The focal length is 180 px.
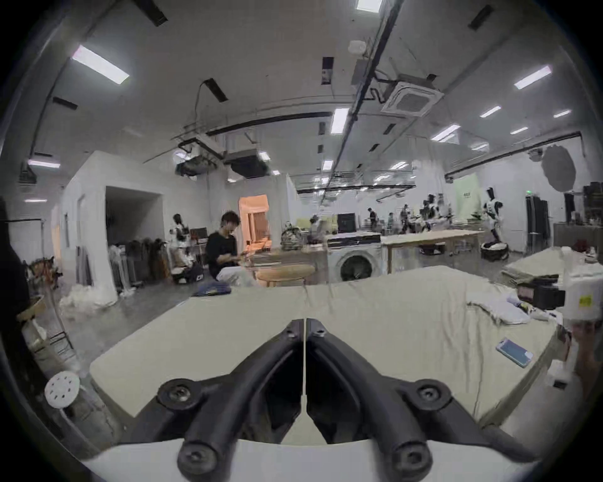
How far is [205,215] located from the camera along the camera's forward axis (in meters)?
5.943

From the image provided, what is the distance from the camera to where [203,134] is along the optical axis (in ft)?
10.990

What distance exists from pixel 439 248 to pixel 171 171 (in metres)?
8.219

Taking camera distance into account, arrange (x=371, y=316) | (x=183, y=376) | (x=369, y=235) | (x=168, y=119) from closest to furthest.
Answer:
(x=183, y=376)
(x=371, y=316)
(x=369, y=235)
(x=168, y=119)

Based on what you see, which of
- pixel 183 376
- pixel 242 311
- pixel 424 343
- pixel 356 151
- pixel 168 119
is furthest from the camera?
pixel 356 151

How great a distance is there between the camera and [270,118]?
366.6 cm

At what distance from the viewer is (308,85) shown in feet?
13.103

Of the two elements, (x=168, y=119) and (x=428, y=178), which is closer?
(x=168, y=119)

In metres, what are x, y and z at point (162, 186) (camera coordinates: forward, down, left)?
(3.947, -1.574, 3.974)

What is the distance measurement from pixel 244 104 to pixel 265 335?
6.457 meters

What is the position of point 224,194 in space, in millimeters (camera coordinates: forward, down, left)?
(6200, -1781, 2902)

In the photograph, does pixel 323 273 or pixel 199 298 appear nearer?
pixel 199 298

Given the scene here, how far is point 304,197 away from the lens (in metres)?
8.704

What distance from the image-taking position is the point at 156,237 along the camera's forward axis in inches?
158.65

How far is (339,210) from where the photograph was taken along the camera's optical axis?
849.4 cm

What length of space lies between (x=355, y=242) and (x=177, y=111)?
6582 mm

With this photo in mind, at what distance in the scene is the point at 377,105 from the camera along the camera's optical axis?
16.324 feet

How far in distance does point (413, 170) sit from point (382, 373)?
7.797 metres

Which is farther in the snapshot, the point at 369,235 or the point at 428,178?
the point at 428,178

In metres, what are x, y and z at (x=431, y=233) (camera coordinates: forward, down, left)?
(2.152, -0.116, -1.865)

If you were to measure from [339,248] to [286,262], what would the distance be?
23.14 inches

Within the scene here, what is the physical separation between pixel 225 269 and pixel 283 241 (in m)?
0.741

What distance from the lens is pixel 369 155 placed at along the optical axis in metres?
8.148
